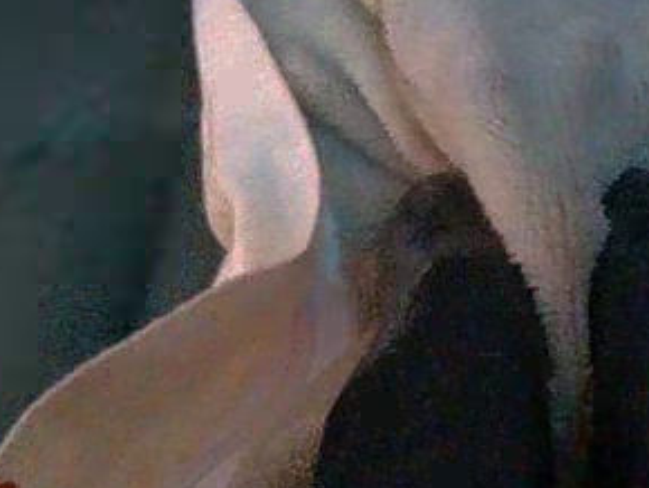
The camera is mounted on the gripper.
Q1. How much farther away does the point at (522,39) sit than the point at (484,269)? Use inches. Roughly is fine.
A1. 1in

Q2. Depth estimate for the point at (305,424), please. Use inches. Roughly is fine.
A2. 4in

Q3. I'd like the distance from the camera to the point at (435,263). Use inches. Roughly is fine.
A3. 3in

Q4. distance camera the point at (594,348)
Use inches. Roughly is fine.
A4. 3in

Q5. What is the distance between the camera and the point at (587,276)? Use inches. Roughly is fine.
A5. 3in

